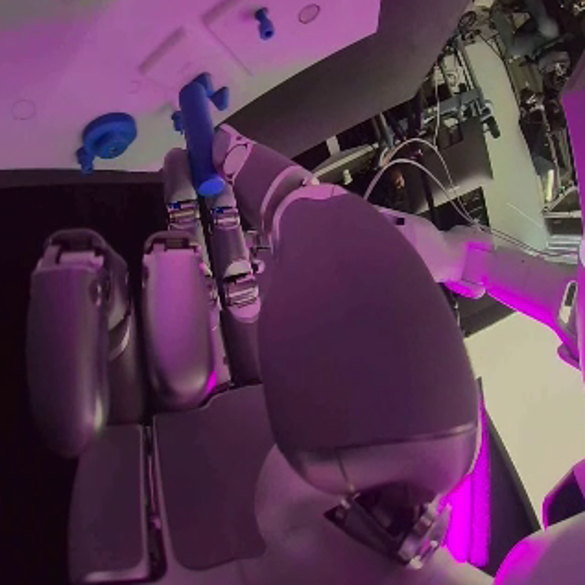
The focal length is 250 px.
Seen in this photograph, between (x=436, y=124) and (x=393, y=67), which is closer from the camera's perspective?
(x=393, y=67)

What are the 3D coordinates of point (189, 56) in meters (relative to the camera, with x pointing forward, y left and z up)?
(0.164, 0.092, 0.165)

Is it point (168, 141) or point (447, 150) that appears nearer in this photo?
point (168, 141)

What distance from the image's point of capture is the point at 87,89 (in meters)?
0.134

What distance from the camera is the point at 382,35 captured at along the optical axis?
0.253 meters

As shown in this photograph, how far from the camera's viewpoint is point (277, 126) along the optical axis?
17.23 inches

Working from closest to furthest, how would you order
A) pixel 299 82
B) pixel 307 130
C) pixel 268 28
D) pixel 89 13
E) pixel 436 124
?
pixel 89 13 → pixel 268 28 → pixel 299 82 → pixel 307 130 → pixel 436 124

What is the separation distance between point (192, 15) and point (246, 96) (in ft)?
0.519

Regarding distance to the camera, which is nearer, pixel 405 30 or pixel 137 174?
pixel 405 30

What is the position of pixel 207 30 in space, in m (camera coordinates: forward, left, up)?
(0.147, 0.070, 0.170)

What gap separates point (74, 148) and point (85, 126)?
36 millimetres

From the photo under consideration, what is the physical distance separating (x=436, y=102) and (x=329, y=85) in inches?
49.27

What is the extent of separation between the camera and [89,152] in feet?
0.629

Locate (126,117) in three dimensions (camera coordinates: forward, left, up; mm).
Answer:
(192, 174, 140)

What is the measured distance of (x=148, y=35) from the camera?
0.124m

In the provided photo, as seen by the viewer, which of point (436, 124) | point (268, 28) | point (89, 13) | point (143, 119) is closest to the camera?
point (89, 13)

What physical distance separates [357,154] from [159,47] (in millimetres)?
1691

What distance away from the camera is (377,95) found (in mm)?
479

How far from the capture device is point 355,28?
22.0 centimetres

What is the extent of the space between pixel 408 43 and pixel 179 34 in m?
0.359

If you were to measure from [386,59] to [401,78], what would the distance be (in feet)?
0.451

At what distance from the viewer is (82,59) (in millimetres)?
106

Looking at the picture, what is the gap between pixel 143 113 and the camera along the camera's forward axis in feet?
0.681
